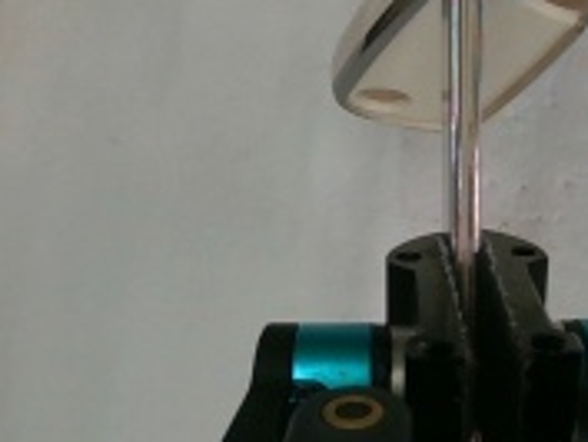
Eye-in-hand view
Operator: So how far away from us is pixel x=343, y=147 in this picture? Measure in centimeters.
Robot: The depth is 24.2 cm.
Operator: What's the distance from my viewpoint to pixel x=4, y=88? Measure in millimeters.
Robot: About 256 mm.
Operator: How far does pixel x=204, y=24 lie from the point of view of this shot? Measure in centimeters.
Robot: It's roughly 25.8 cm from the lens.
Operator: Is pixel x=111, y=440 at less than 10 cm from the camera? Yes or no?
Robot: no
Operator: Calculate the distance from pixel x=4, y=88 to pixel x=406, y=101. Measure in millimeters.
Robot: 149 mm
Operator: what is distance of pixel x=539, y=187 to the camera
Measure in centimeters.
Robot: Looks like 23.3 cm.
